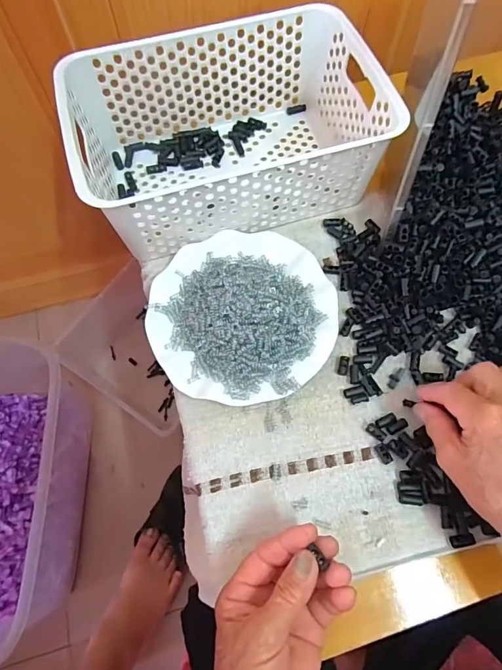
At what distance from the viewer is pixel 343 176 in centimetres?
41.3

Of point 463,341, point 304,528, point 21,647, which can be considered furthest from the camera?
point 21,647

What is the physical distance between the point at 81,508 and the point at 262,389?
61.4 centimetres

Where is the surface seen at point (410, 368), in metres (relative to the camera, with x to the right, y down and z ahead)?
(0.156, 0.033, 0.401)

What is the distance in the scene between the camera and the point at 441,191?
1.341ft

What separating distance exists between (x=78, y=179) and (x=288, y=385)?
0.845ft

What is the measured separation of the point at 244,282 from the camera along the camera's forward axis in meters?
0.385

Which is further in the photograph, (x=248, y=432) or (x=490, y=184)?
(x=490, y=184)

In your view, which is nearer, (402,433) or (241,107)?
(402,433)

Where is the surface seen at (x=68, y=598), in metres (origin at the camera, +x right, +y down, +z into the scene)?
(-0.329, 0.475, 0.741)

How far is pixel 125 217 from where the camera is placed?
37.4cm

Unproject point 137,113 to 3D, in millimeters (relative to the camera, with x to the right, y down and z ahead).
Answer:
(-133, -260, 482)

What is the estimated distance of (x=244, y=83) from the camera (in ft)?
1.600

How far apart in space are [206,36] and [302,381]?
0.379 metres

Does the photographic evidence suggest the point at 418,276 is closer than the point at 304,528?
No

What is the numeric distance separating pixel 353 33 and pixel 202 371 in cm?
37.7

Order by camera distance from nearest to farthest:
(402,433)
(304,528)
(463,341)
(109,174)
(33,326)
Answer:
1. (304,528)
2. (402,433)
3. (463,341)
4. (109,174)
5. (33,326)

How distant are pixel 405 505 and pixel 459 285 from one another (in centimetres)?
21.7

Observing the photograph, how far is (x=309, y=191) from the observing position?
1.383 feet

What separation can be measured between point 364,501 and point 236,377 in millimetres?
156

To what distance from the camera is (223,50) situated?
0.453 meters

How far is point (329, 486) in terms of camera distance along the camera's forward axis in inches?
14.32

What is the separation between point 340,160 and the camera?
391 millimetres
